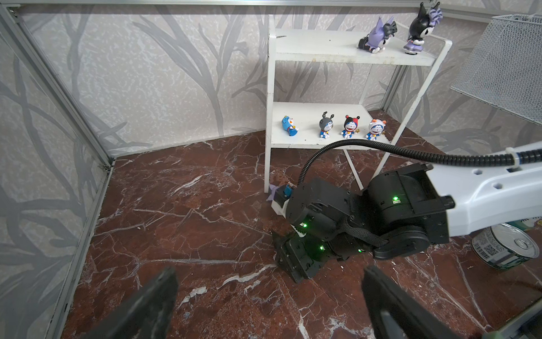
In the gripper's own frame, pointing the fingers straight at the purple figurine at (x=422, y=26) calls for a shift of 24.6 cm to the right and 14.1 cm up.
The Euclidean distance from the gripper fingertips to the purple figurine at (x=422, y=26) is 41.1 cm.
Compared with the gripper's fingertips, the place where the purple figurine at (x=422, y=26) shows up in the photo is higher.
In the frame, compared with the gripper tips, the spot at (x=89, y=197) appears higher.
